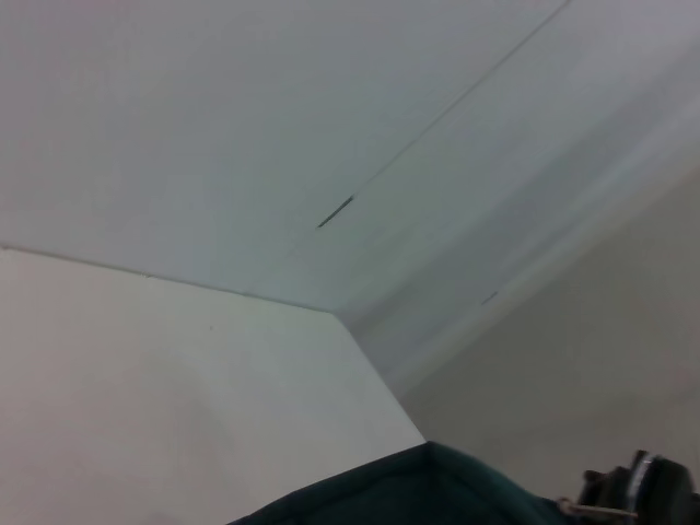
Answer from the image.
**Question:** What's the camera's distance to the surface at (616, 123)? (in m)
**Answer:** 0.841 meters.

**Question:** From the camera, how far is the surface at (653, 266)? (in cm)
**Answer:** 145.6 centimeters.

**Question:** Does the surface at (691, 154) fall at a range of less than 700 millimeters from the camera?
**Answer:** No.

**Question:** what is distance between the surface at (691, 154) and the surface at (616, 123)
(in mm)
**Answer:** 520 millimeters.

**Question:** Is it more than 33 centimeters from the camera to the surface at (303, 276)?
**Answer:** Yes.

